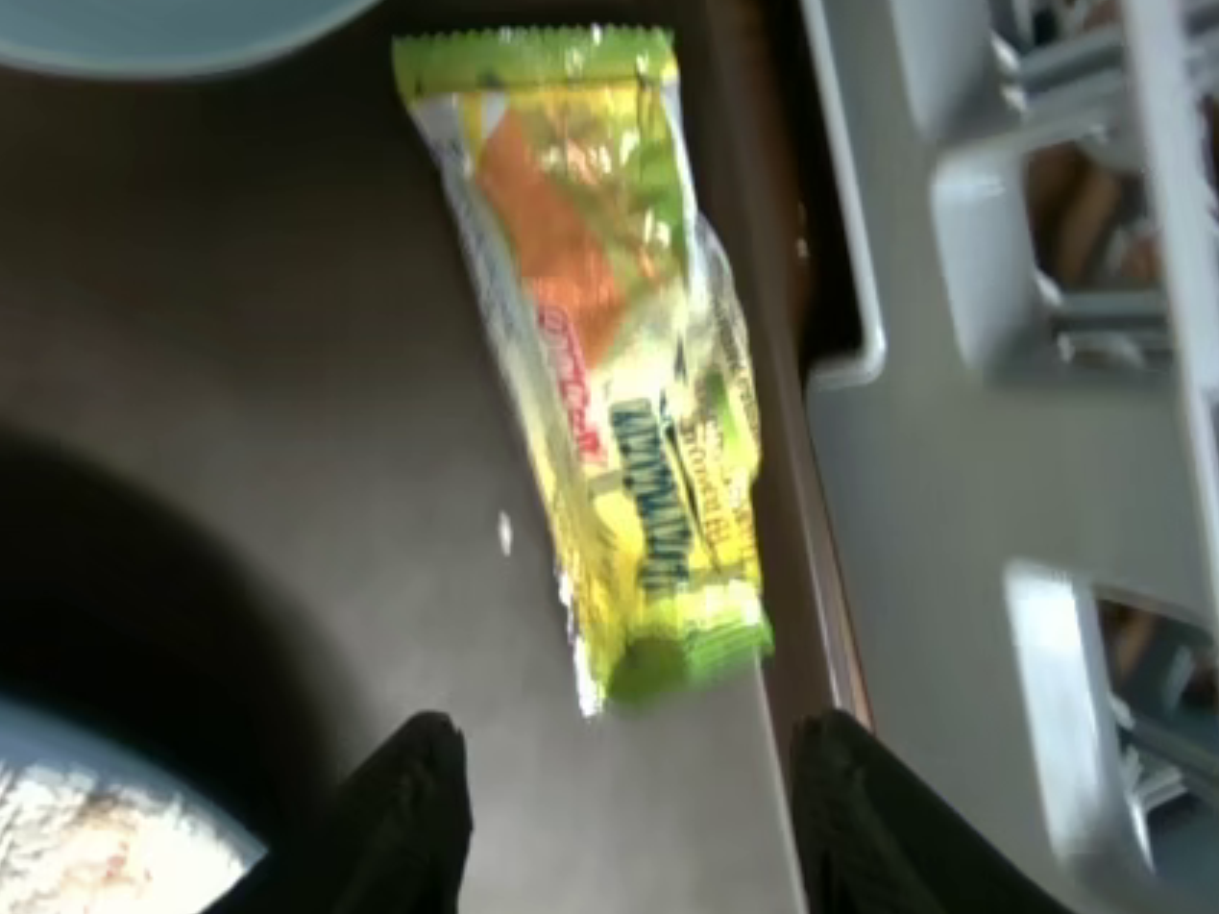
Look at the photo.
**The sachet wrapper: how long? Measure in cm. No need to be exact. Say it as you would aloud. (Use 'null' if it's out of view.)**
fourteen centimetres

